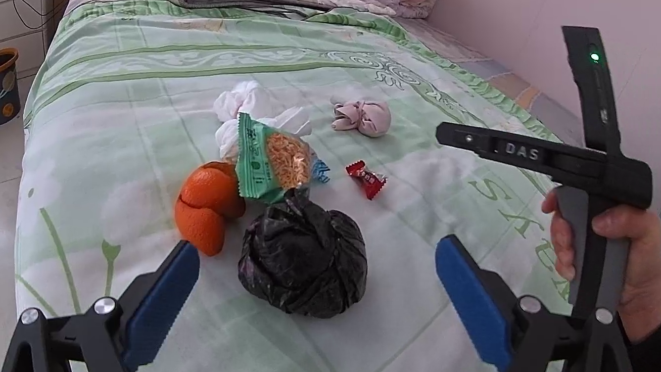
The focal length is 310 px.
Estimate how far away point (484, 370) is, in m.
0.16
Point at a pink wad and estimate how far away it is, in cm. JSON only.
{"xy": [362, 117], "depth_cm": 35.3}
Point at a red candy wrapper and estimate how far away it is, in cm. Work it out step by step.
Position in the image: (366, 178)
Endpoints: (355, 161), (379, 192)
Apparent size = √((379 - 355)² + (192 - 161)²) = 39 px
True size ≈ 3.7 cm
Depth = focal length · true size / apparent size = 310 · 3.7 / 39 = 29.4 cm
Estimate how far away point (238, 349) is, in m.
0.14
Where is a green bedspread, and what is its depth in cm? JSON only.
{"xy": [128, 98], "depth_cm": 28.0}
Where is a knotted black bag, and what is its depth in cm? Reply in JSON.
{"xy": [303, 259], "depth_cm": 14.7}
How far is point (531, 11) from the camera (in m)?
1.18
